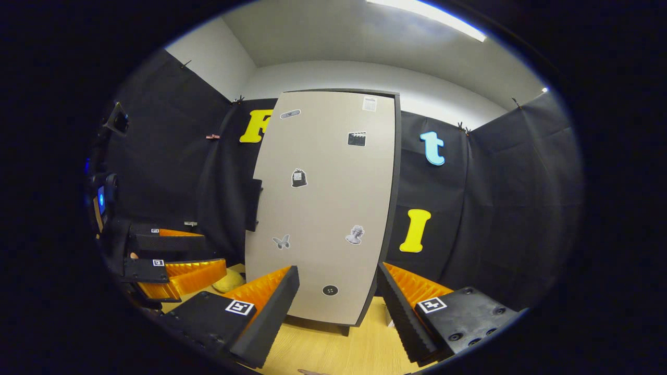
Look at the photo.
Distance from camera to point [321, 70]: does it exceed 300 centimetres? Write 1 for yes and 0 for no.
0
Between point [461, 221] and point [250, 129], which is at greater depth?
Point [250, 129].
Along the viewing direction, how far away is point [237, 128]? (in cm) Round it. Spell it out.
One hundred four centimetres.
